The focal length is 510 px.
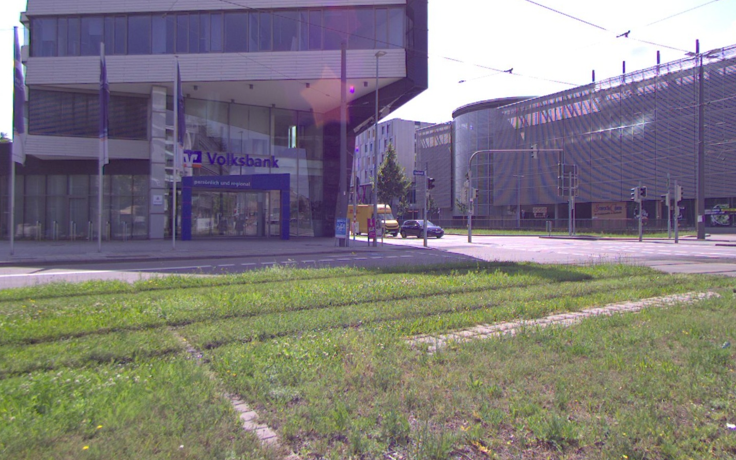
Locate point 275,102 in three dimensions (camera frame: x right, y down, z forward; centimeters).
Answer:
(-599, -789, 3247)

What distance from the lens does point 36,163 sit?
1181 inches

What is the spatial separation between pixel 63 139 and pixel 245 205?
487 inches

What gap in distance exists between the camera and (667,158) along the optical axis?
7237cm

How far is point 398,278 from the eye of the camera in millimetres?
10141

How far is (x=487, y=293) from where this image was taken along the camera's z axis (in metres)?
8.82

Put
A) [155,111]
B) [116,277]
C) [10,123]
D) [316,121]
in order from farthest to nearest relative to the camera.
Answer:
[316,121] > [155,111] > [10,123] > [116,277]

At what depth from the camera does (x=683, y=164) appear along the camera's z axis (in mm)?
70534

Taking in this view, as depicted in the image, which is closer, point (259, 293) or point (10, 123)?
point (259, 293)

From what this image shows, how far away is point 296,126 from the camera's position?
3410 cm

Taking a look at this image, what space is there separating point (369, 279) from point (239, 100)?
24.7 m

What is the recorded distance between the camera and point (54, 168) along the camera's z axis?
29.9 meters

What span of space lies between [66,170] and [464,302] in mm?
29712

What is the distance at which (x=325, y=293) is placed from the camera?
28.4 feet

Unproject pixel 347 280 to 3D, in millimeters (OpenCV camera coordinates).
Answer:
(-435, 1000, 10510)

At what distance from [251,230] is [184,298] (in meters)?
29.5

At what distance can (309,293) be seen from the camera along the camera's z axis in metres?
8.51

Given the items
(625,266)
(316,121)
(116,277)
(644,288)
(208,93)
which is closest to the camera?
(644,288)

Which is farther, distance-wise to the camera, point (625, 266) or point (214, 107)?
point (214, 107)

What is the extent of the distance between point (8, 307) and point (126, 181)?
2525 cm

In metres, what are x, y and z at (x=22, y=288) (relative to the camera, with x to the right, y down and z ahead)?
(-6.13, 0.99, 8.99)

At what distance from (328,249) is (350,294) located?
36.4ft
